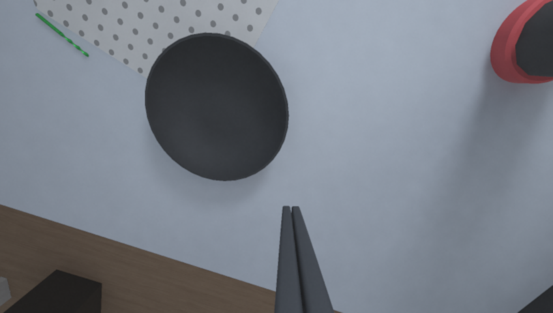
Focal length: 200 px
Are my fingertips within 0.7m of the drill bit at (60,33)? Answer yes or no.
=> yes
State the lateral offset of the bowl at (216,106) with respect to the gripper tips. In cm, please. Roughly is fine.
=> left 9cm
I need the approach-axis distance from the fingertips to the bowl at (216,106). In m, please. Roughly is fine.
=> 0.15m
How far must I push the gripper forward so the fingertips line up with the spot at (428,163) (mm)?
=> 147mm
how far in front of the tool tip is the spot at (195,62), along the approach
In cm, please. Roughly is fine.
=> 14cm
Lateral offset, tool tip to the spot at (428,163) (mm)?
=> right 202mm
